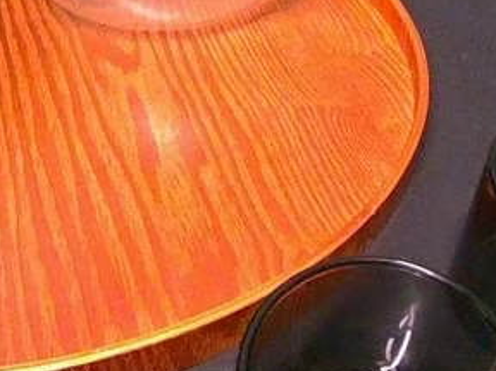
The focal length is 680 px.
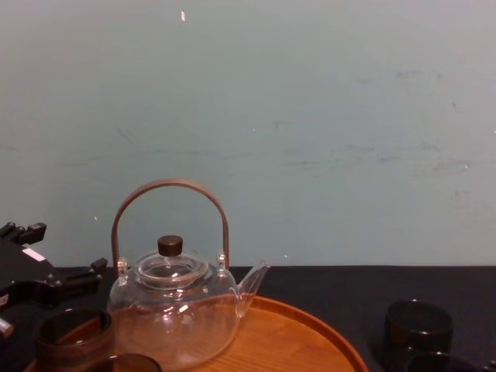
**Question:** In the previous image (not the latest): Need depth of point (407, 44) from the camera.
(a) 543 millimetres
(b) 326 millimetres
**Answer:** b

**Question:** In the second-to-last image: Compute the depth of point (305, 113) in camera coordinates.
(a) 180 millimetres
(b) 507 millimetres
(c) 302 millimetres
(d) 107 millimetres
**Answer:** c

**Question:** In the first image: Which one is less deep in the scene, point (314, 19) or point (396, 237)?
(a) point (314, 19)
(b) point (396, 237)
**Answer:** b

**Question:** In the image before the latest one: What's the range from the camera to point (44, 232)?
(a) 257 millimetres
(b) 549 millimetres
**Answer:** a

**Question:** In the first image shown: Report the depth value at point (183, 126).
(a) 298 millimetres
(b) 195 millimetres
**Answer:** a

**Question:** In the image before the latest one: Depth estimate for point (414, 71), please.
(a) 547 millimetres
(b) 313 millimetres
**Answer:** b

